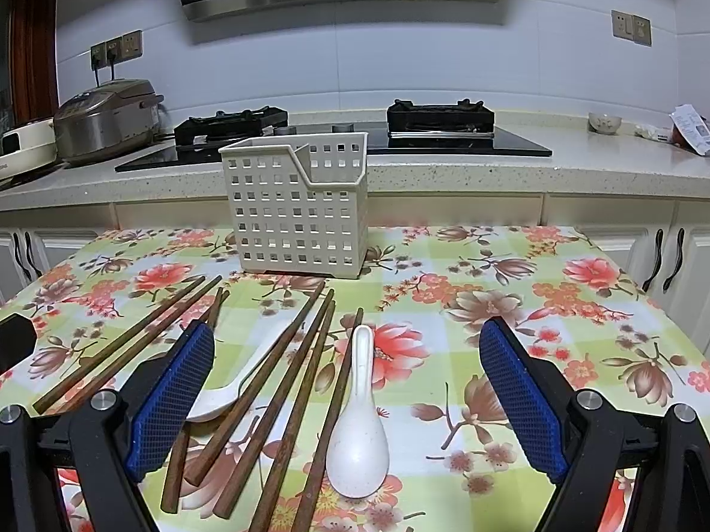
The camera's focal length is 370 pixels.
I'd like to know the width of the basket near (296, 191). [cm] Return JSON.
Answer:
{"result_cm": 15}
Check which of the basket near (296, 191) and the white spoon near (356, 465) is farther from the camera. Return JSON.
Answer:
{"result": "basket"}
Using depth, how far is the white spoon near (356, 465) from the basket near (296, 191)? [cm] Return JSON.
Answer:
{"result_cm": 27}
